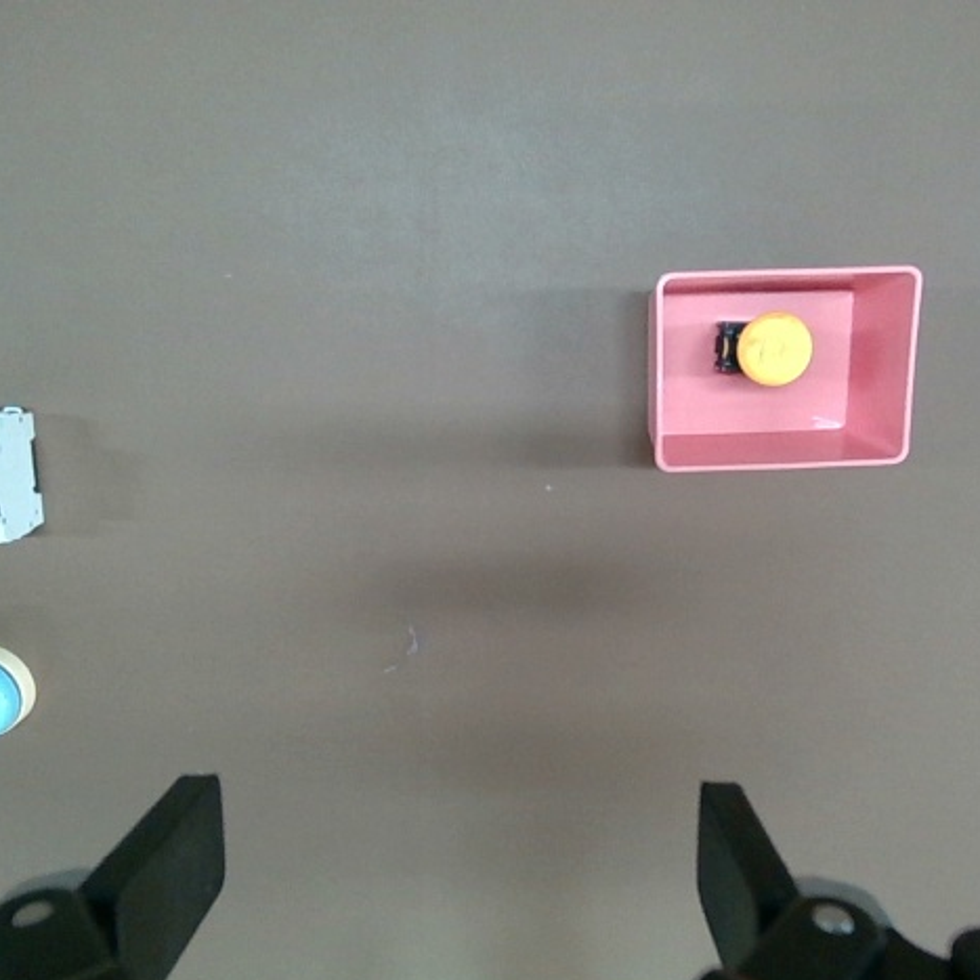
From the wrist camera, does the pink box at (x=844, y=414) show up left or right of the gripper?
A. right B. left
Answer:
A
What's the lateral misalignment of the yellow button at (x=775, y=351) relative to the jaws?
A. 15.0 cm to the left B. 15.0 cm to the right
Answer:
B
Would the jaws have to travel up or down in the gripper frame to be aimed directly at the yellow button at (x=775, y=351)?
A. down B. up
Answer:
B
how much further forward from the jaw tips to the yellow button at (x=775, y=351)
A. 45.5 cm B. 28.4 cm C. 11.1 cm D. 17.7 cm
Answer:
B
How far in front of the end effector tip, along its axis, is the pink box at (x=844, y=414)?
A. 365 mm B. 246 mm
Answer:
A
